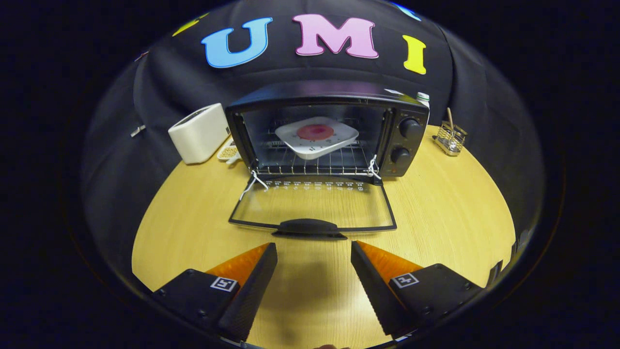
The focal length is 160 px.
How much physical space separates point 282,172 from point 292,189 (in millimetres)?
56

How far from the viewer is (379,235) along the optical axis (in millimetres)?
234

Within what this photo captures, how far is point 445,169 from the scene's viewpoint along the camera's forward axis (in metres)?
0.339

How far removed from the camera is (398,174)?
0.311m

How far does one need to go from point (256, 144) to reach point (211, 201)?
0.186 metres

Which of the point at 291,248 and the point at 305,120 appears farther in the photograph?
the point at 305,120

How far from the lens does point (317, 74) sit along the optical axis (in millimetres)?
512

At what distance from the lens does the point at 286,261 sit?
0.213 metres

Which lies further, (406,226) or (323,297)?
(406,226)

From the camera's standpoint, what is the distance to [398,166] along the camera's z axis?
28.5cm

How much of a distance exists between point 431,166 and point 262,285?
18.63 inches

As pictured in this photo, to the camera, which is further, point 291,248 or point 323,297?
point 291,248

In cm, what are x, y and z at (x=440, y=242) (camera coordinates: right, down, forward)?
(22.7, 12.6, 19.6)

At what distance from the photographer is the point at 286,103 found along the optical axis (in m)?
0.197

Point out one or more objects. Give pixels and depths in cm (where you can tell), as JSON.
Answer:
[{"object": "wire rack", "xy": [315, 165]}, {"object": "round wooden table", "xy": [450, 213]}, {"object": "dark handle", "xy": [308, 226], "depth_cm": 20.9}, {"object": "wire holder", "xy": [450, 138]}, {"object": "white square plate", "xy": [317, 136], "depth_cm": 31.9}, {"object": "small dish", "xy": [227, 152], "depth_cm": 43.6}]

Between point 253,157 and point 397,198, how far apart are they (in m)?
0.301

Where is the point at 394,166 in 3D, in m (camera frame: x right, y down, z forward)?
(0.160, -0.034, 0.289)

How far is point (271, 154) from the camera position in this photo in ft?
1.124
